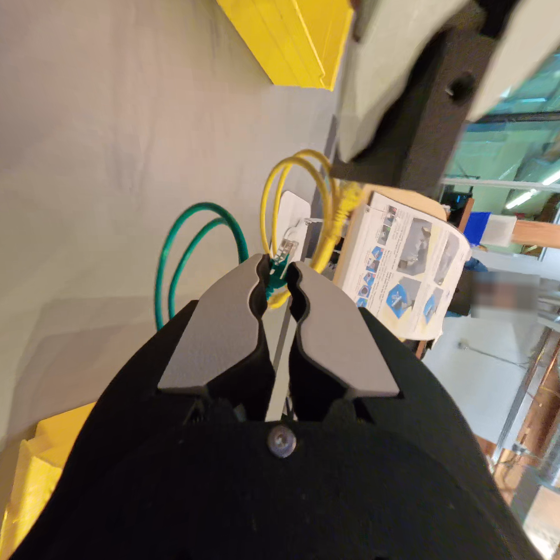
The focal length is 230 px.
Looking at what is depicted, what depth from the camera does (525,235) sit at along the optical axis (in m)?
2.13

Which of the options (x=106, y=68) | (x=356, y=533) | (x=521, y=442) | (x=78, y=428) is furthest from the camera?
(x=521, y=442)

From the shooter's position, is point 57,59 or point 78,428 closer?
point 57,59

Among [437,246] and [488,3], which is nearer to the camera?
[488,3]

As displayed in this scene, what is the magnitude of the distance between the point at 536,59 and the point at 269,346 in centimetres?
64.8

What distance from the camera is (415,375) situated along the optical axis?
0.07m

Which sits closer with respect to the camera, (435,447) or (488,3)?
(435,447)

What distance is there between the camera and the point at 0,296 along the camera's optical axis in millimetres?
192

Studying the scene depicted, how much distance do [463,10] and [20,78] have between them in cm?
27.5

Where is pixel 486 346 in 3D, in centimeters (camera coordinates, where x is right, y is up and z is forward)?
(336.1, -109.0, 382.7)

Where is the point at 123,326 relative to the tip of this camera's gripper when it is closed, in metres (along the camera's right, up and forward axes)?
(-0.191, -0.067, 0.144)

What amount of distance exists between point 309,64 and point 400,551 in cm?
43.9

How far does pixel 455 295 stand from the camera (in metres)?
1.68

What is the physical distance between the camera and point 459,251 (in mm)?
602

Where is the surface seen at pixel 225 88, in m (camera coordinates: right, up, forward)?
(-0.074, 0.260, 0.320)

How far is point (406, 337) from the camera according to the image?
0.56 meters

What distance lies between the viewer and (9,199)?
18.3cm

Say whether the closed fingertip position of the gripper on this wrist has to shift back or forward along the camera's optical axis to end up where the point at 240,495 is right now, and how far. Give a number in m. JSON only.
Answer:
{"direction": "back", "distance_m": 0.101}

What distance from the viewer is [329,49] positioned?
359mm

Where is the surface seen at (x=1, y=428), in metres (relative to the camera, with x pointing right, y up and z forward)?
(-0.253, -0.135, 0.214)

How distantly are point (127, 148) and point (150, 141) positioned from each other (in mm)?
28

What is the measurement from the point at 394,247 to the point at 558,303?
356.6cm

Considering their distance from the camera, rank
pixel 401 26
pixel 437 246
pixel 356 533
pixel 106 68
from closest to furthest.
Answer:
1. pixel 356 533
2. pixel 401 26
3. pixel 106 68
4. pixel 437 246

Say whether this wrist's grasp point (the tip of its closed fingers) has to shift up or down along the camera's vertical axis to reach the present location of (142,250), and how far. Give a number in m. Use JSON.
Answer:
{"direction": "up", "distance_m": 0.025}

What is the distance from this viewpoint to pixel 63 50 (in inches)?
7.31

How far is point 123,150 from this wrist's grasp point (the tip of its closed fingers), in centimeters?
22.1
